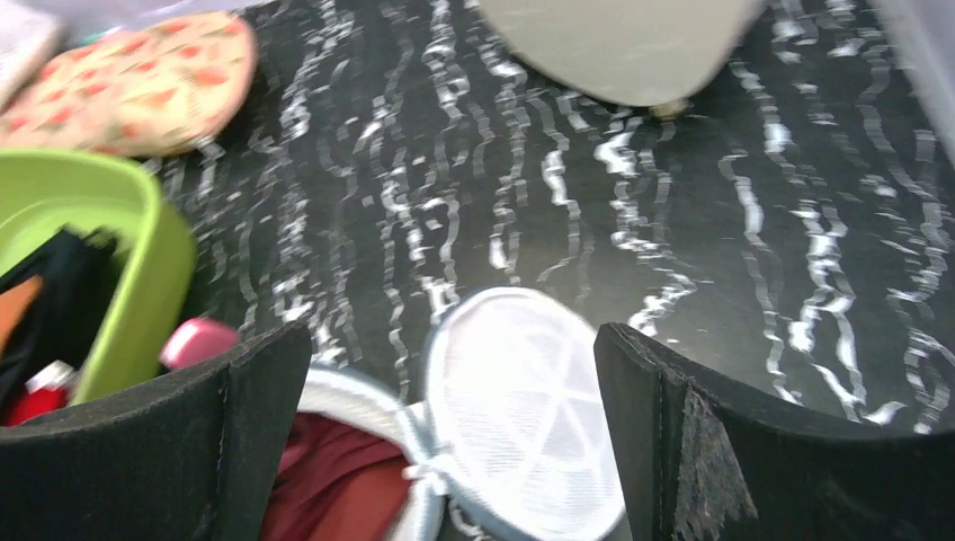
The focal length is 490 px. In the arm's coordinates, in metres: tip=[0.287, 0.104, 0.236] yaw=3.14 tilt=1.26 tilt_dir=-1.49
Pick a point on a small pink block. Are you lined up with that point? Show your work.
Small pink block: pixel (204, 338)
Where the gripper would land if lowered vertically: (532, 407)
Offset right in the picture ≈ -0.248 m
Offset up in the picture ≈ 0.055 m
Picture right, in the arm's axes = (cos(yaw), sin(yaw)) = (cos(3.14), sin(3.14)) = (-1.000, 0.002)
Picture up, in the arm's axes = (-sin(yaw), cos(yaw)) = (-0.002, -1.000)
Move = offset right × picture right + offset up × picture up = -0.248 × (-1.000, 0.002) + 0.055 × (-0.002, -1.000) = (0.248, -0.055) m
New position = tip + move = (0.287, 0.104) + (0.248, -0.055) = (0.535, 0.049) m
Length of the move = √(0.248² + (-0.055)²) = 0.254 m
Lined up (within 0.02 m)? 0.254 ≥ 0.02, so no
